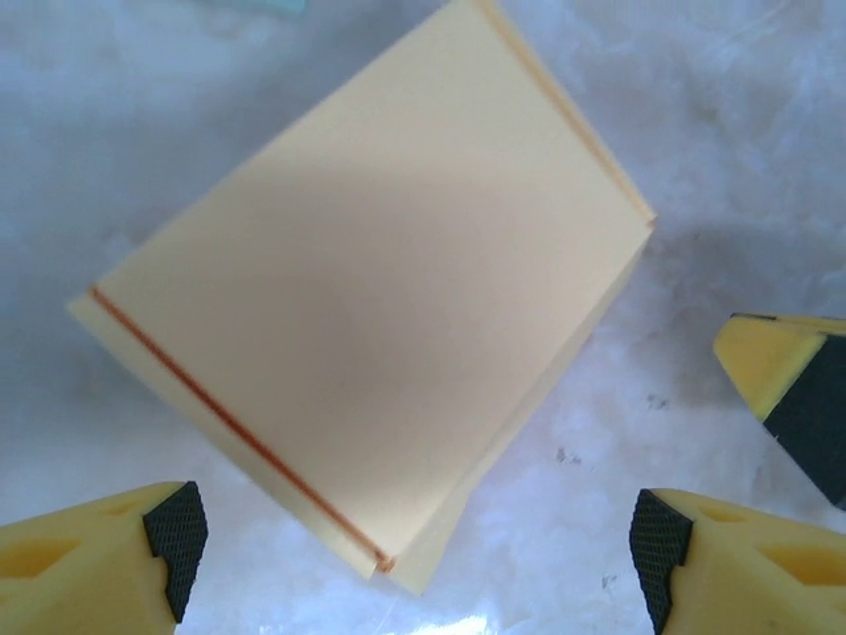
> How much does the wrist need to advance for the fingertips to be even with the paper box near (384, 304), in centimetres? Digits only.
5.9
